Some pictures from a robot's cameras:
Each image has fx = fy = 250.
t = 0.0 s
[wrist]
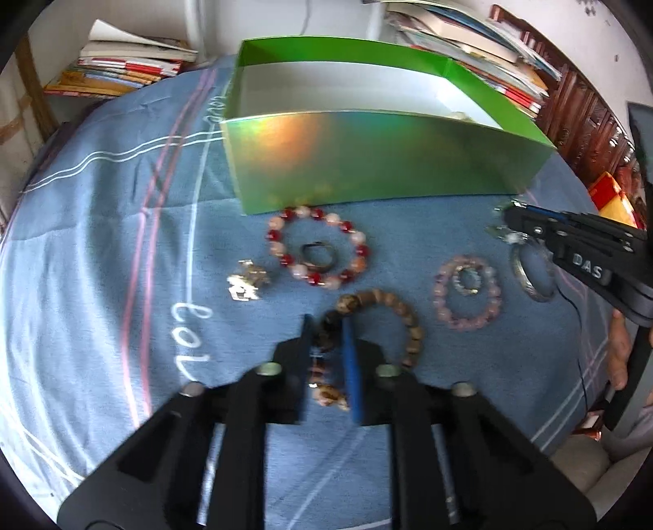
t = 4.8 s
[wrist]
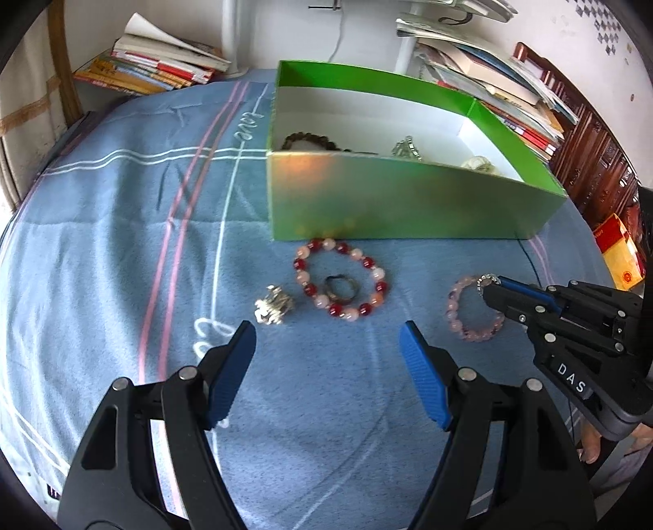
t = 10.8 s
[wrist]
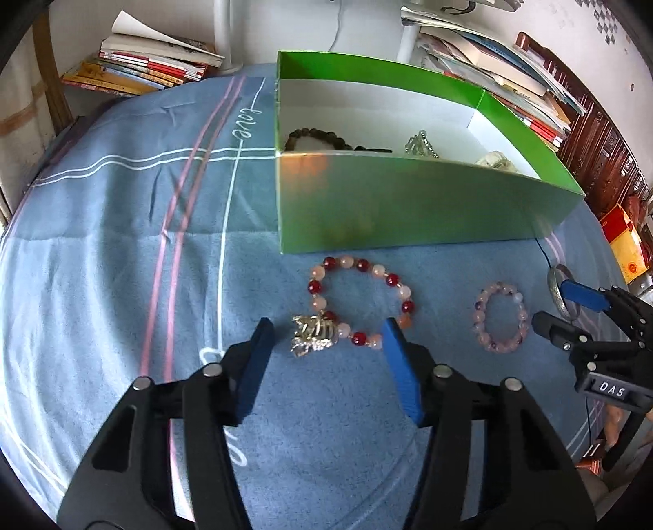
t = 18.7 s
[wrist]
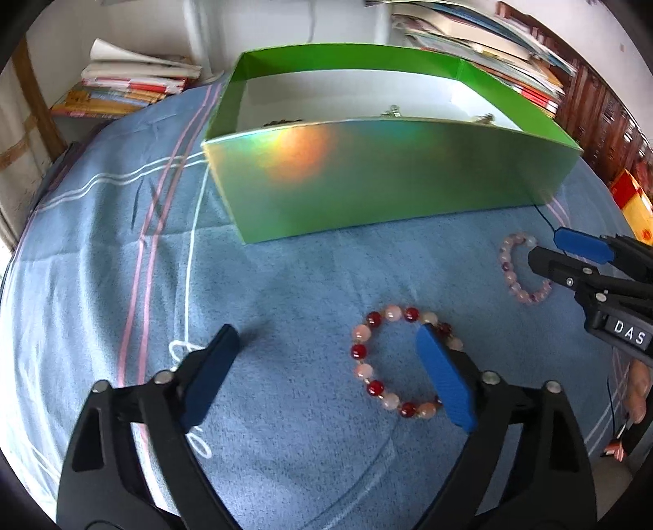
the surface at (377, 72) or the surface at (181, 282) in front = The surface at (181, 282).
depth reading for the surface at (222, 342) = 93 millimetres.
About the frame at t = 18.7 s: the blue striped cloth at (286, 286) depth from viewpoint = 132 millimetres.
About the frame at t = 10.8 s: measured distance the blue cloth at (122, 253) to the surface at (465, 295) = 241 millimetres.
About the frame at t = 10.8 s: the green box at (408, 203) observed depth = 123 millimetres.
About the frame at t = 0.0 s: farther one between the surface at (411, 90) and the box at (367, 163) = The surface at (411, 90).
